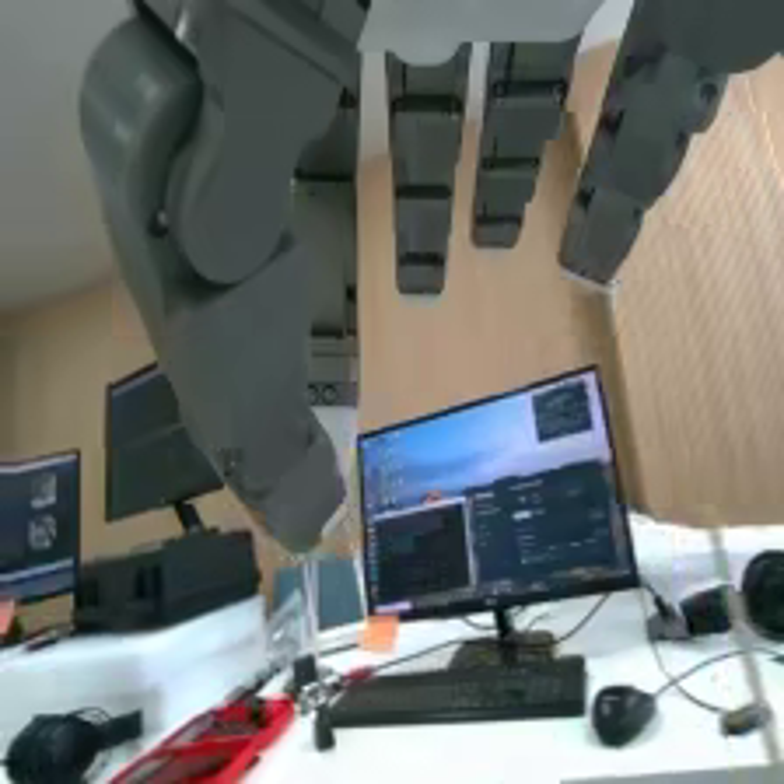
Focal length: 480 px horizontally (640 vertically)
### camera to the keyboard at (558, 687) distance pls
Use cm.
Depth: 72.4 cm.

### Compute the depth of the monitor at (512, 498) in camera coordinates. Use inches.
Roughly 37.6 in from the viewpoint.

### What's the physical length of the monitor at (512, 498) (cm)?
Somewhere around 52.2 cm.

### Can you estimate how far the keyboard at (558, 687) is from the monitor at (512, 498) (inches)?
I get 11.5 in.

